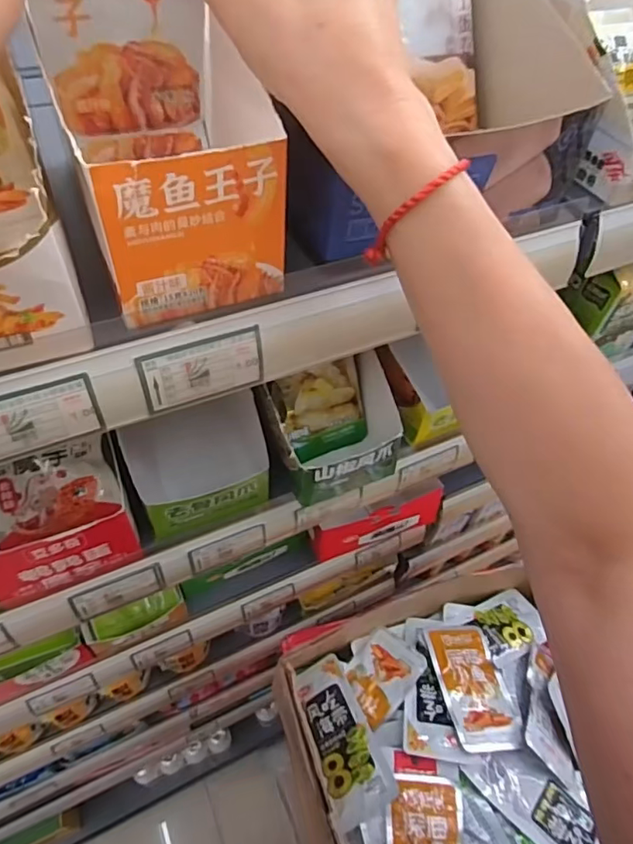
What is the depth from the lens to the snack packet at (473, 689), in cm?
55.2
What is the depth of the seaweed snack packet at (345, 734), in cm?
54.8
